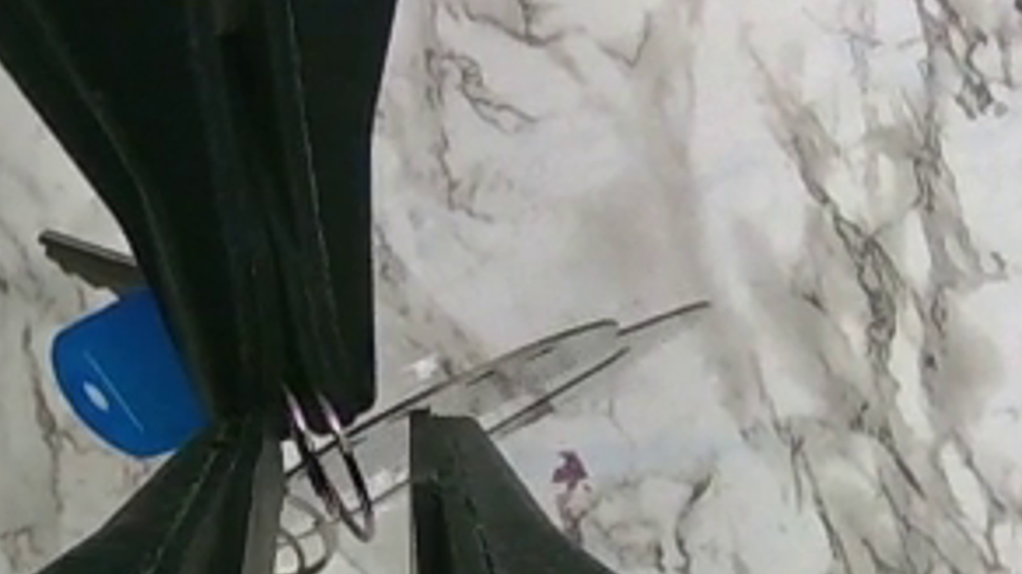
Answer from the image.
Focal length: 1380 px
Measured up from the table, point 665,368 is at 0.0in.
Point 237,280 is 8.5in above the table.
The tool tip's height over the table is 7.8in.
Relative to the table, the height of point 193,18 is 9.5in.
